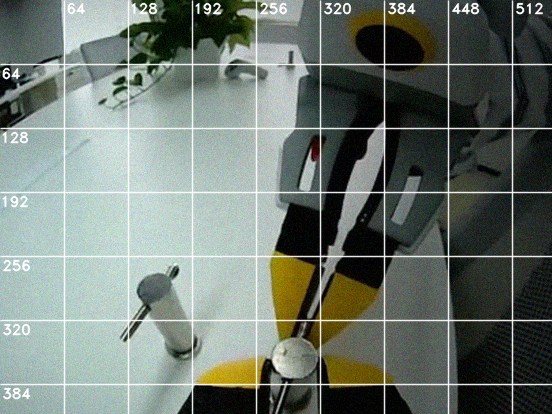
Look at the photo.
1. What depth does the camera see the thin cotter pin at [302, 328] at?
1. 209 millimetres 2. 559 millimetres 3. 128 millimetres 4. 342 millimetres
3
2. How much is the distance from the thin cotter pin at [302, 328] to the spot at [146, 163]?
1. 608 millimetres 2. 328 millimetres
2
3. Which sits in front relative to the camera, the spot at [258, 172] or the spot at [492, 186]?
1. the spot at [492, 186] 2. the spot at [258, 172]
1
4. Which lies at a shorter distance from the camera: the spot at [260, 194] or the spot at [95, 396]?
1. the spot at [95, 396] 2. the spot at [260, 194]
1
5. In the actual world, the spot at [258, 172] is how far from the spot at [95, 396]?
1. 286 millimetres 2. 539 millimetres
1
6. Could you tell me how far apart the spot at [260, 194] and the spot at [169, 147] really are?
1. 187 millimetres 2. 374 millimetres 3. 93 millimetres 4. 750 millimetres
1
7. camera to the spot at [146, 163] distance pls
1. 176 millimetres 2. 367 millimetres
2
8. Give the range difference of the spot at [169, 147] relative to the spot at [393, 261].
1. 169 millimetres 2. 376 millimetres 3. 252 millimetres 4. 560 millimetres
1
